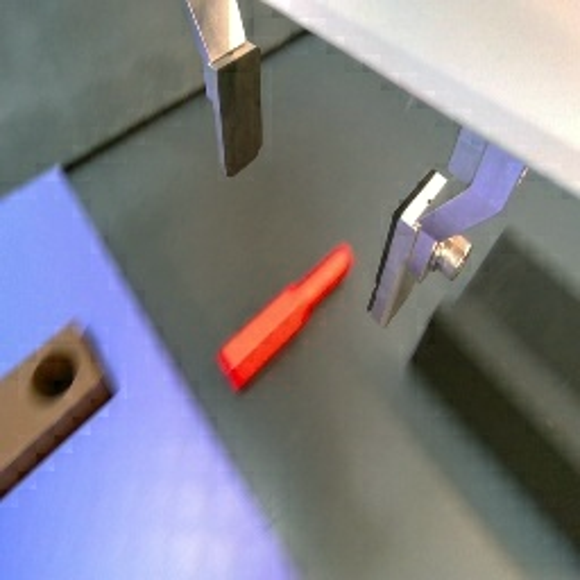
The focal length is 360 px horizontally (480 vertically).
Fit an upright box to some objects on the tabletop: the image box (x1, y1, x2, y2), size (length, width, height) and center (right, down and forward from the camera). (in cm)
- red plastic peg: [218, 242, 353, 392], [10.4, 1.8, 2.1], [0.2, 1.2, 22.7] cm

